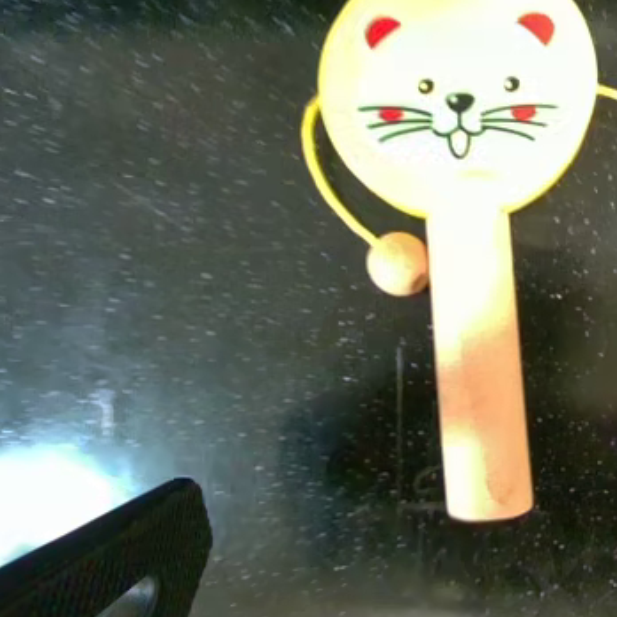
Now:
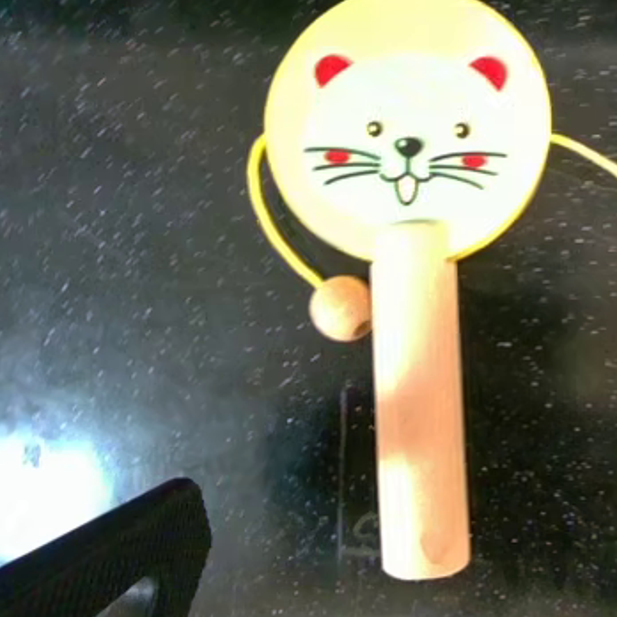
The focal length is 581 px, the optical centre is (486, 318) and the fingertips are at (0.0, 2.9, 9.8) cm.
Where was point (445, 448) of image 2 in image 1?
[505, 396]
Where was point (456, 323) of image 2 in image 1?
[511, 275]
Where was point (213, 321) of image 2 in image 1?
[269, 284]
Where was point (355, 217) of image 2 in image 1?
[409, 172]
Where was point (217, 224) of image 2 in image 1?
[270, 188]
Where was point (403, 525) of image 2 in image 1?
[467, 468]
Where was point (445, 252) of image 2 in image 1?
[500, 204]
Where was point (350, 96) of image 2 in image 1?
[400, 56]
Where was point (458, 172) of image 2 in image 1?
[509, 125]
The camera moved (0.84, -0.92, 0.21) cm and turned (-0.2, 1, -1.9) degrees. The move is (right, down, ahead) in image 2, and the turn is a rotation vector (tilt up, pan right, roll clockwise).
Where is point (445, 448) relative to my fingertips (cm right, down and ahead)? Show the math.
In image 1: (505, 396)
Lens distortion: small
With the camera's turn undone = (505, 396) rotated by (0.2, -1, 1.9) degrees = (492, 394)
Disparity in y = 394 - 448 = -54 px
Pixels from centre = 394 - 318 = 76 px
Depth = (focal length × move down - pixels from centre × move ahead) / disparity = (581 × (-0.92) - 76 × 0.21) / (-54) = (-534.52 - 15.96) / (-54) = -550.48 / (-54) = 10.2 cm
Right of the camera = (x - centre x) × depth / focal length = (445 - 486) × 10.2 / 581 = -0.7 cm
Down from the camera = (y - centre y) × depth / focal length = (448 - 318) × 10.2 / 581 = 2.3 cm
Offset = (right, down, depth) - fingertips = (-0.7, 2.3, 10.2) - (0.0, 2.9, 9.8) = (-0.7, -0.6, 0.4) cm
Between the fingers? maybe
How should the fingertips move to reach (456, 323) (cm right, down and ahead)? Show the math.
In image 1: (511, 275)
Lens distortion: small
With the camera's turn undone = (511, 275) rotated by (0.2, -1, 1.9) degrees = (502, 274)
Disparity in y = 274 - 323 = -49 px
Pixels from centre = 274 - 318 = -44 px
Depth = (focal length × move down - pixels from centre × move ahead) / disparity = (581 × (-0.92) - (-44) × 0.21) / (-49) = (-534.52 - (-9.24)) / (-49) = -525.28 / (-49) = 10.7 cm
Right of the camera = (x - centre x) × depth / focal length = (456 - 486) × 10.7 / 581 = -0.6 cm
Down from the camera = (y - centre y) × depth / focal length = (323 - 318) × 10.7 / 581 = 0.1 cm
Offset = (right, down, depth) - fingertips = (-0.6, 0.1, 10.7) - (0.0, 2.9, 9.8) = (-0.6, -2.8, 0.9) cm
Between the fingers? no
